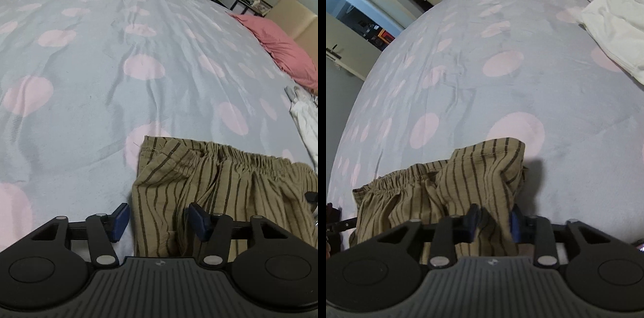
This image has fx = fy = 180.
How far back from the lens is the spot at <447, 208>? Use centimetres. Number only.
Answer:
17.1
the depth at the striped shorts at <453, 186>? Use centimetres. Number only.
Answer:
16.1
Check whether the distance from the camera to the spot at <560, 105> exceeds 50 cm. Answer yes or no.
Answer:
no
